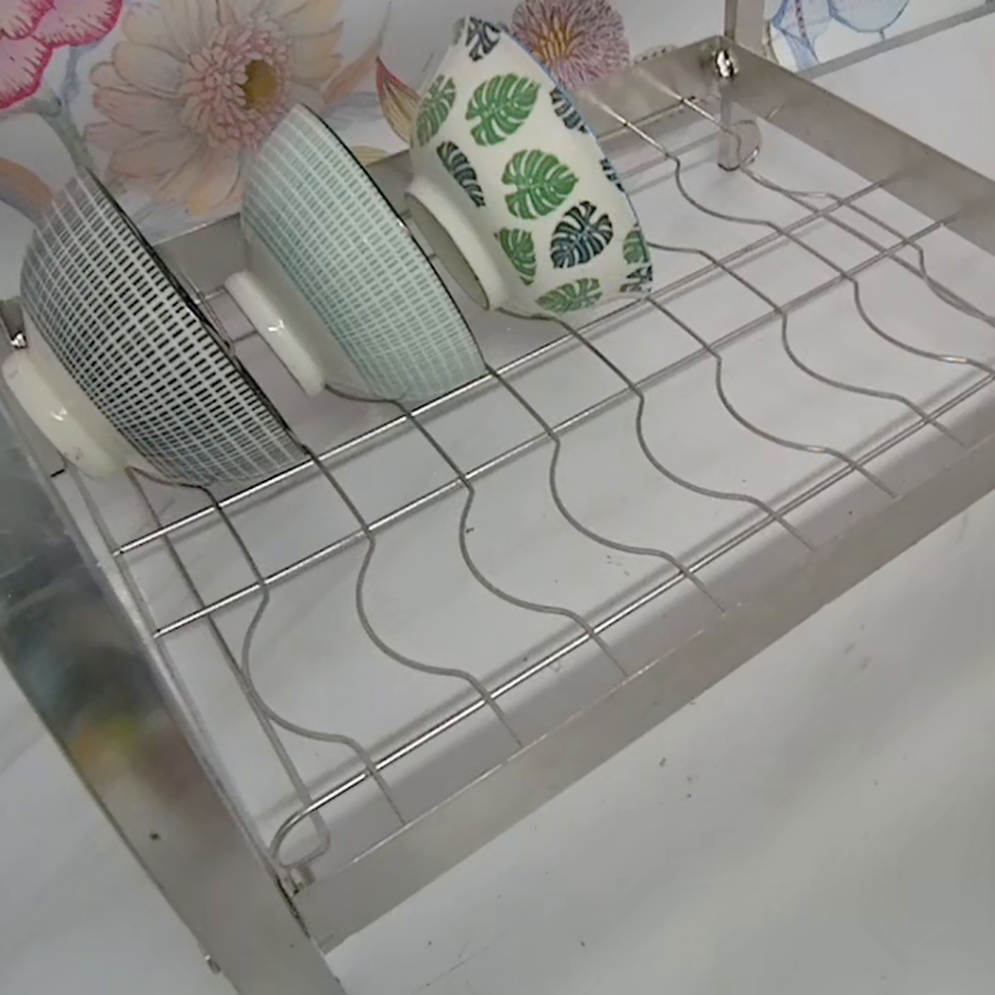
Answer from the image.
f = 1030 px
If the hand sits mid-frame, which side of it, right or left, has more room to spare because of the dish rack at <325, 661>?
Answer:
right
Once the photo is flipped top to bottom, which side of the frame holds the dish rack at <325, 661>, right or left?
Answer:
left
